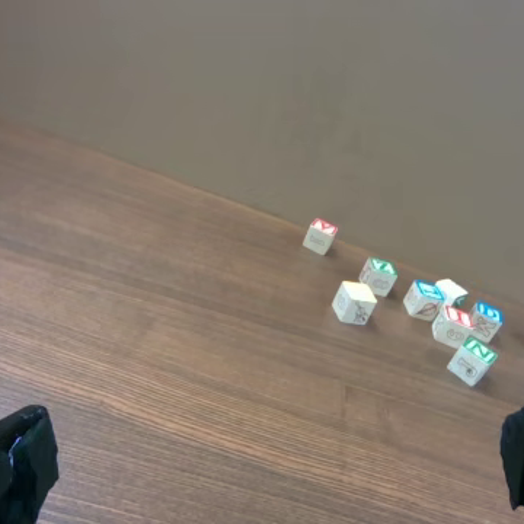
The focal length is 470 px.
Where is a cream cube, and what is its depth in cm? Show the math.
Location: (453, 328)
Endpoints: (442, 342), (463, 312)
Apparent span = sqrt((463 - 442)**2 + (342 - 312)**2) = 37 px
Real span ~ 3.9 cm
Distance from the camera = focal length * real span / apparent span = 470 * 3.9 / 37 = 49.5 cm
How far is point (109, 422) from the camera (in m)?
0.282
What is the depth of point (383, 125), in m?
0.567
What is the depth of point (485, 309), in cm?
52.8
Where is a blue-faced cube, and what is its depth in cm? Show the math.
Location: (424, 299)
Endpoints: (407, 292), (439, 310)
Apparent span = sqrt((439 - 407)**2 + (310 - 292)**2) = 37 px
Real span ~ 3.9 cm
Distance from the camera = focal length * real span / apparent span = 470 * 3.9 / 37 = 49.5 cm
